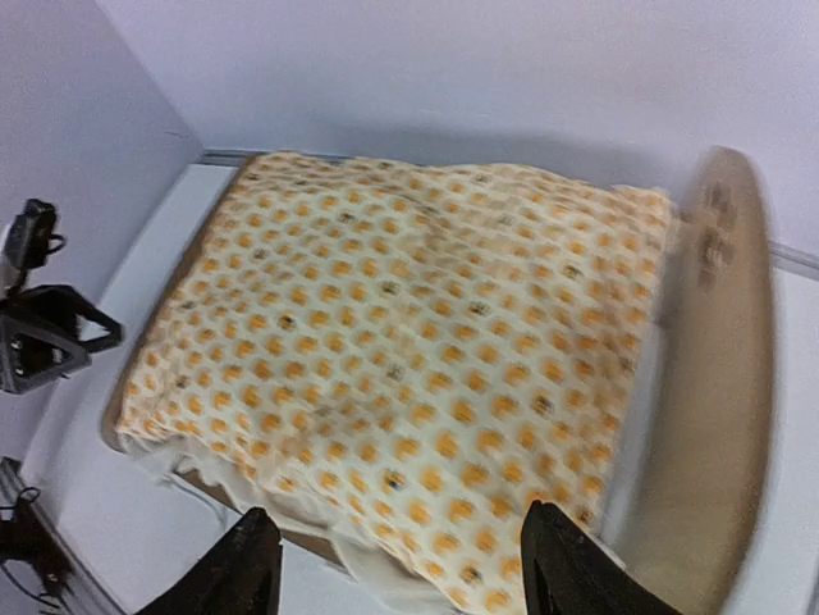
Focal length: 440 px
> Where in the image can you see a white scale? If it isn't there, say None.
None
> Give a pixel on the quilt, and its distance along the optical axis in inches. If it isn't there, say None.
(410, 359), 11.5 inches
